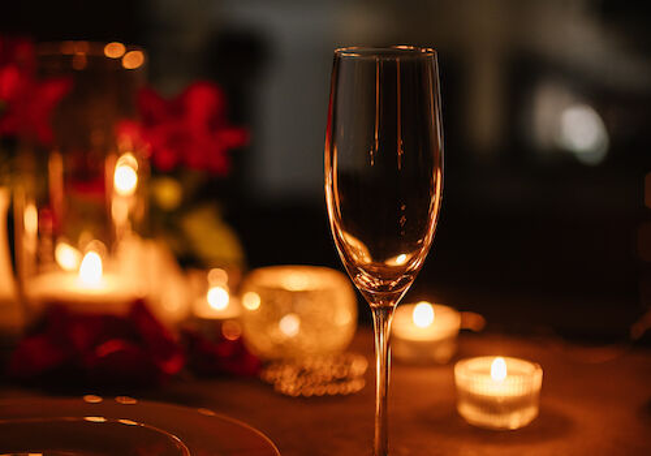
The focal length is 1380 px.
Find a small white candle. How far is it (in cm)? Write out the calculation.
Location: (83, 288)
Endpoints: (27, 285), (136, 291)
Size in pixels = sqrt((136 - 27)**2 + (291 - 285)**2) = 109 px
Physical size ~ 8.3 cm
Depth = focal length * physical size / size in pixels = 1380 * 8.3 / 109 = 105.1 cm
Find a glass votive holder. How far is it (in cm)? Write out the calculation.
Location: (297, 312)
Endpoints: (242, 312), (356, 312)
Size in pixels = 356 - 242 = 114 px
Physical size ~ 8.8 cm
Depth = focal length * physical size / size in pixels = 1380 * 8.8 / 114 = 106.5 cm
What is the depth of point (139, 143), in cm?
109.2
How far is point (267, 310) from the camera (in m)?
1.08
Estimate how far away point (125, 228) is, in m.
1.10
